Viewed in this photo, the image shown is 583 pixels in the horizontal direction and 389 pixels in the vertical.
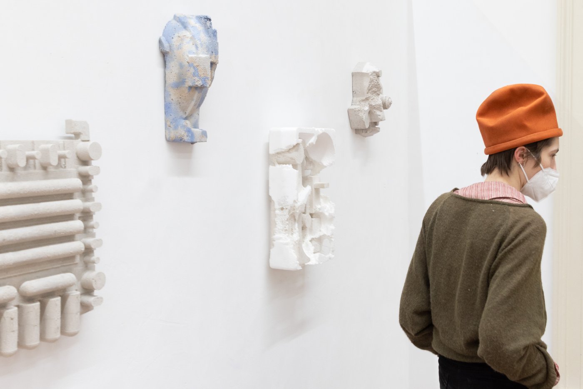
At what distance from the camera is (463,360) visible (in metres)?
1.81

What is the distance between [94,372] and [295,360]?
43.4 inches

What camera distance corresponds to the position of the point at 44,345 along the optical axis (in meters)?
1.49

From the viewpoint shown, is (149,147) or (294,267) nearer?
(149,147)

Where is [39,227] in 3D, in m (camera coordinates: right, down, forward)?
(-0.58, 0.08, 1.38)

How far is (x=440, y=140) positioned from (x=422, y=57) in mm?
529

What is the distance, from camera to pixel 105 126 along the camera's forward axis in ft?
5.41

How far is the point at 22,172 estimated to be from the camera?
4.48 ft

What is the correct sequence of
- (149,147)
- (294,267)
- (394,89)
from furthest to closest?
(394,89) > (294,267) > (149,147)

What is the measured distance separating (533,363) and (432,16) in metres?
2.66

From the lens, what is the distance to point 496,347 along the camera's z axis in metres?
1.56

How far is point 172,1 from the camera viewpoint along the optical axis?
73.2 inches

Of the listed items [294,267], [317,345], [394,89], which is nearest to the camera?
[294,267]

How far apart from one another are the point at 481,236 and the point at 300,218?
834 millimetres

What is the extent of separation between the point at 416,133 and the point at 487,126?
1870 mm

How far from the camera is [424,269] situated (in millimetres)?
1968

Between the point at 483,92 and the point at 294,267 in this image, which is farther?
the point at 483,92

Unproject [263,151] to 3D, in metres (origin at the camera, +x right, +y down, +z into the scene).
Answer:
(-0.11, -0.17, 2.33)

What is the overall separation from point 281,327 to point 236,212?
0.59 m

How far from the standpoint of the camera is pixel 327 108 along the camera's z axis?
2.80 metres

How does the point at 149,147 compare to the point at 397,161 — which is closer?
the point at 149,147

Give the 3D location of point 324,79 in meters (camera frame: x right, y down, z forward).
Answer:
(0.15, -0.53, 2.76)

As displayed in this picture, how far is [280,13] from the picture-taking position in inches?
95.1
